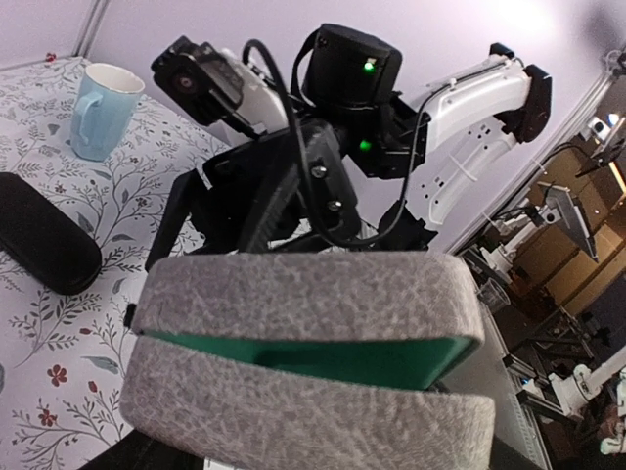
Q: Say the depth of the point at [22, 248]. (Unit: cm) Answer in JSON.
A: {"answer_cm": 20.3}
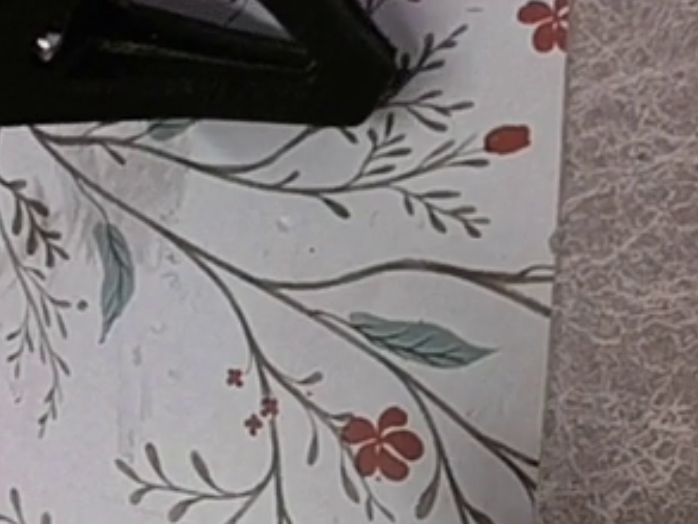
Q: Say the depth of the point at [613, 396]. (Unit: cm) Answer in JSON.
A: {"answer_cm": 11.6}
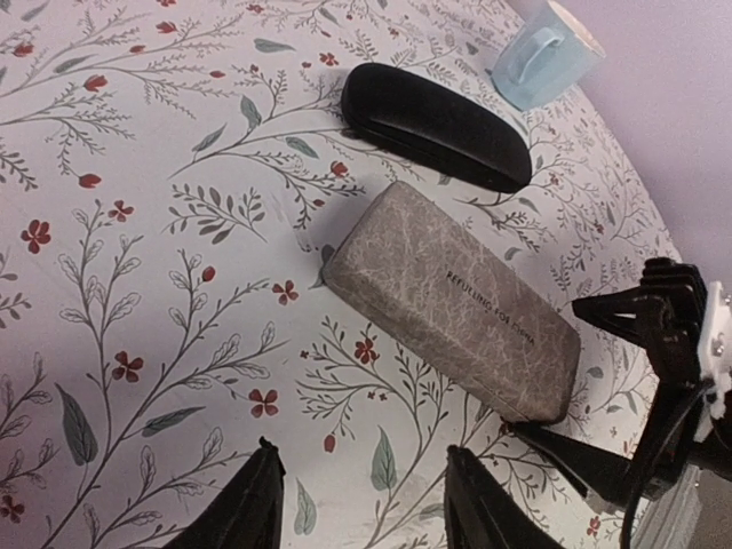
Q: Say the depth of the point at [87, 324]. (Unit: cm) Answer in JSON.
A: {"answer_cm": 14.0}
